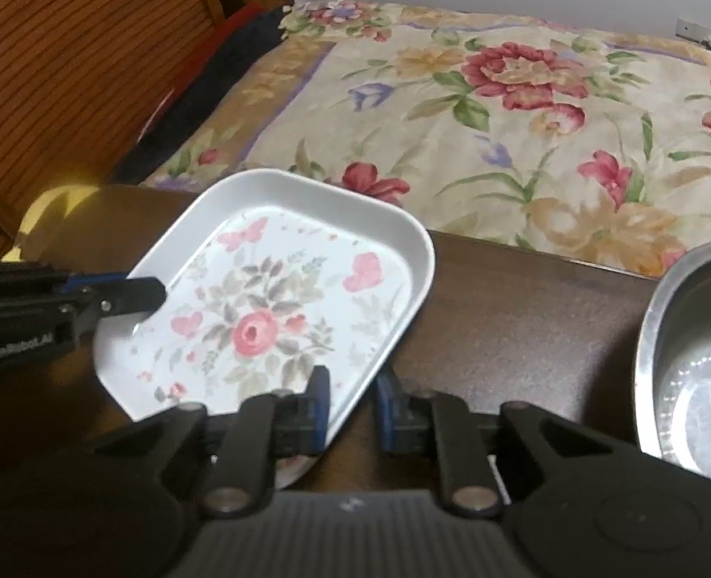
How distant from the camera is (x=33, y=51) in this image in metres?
0.50

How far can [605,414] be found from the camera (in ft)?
0.47

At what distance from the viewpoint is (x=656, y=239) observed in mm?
470

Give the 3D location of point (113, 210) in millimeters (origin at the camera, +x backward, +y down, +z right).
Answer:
(-290, -61, -191)

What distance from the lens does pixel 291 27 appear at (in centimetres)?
93.8

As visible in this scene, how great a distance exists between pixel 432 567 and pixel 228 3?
115.2cm

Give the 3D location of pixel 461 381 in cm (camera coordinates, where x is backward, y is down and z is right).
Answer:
(-16.5, 3.8, 4.3)

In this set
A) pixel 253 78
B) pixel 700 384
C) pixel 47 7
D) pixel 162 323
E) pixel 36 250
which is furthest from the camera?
pixel 253 78

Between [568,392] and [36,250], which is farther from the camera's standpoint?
[36,250]

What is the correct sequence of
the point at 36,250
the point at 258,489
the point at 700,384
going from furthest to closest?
the point at 36,250 > the point at 700,384 > the point at 258,489

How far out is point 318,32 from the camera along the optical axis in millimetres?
904

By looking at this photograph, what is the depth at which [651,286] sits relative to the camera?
163 millimetres

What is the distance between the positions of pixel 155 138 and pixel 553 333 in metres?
0.83

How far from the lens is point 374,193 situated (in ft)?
2.01

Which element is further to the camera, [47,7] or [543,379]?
[47,7]

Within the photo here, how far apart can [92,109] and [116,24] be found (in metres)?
0.19

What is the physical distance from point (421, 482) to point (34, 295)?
0.22 metres

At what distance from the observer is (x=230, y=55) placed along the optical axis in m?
0.84

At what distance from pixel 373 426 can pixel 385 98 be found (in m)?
0.70

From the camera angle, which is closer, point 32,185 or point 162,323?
point 162,323

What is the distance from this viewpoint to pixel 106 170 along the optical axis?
0.75 meters

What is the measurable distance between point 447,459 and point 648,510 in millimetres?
36

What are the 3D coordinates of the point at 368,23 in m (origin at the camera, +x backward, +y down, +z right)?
(-0.906, -0.660, 0.032)
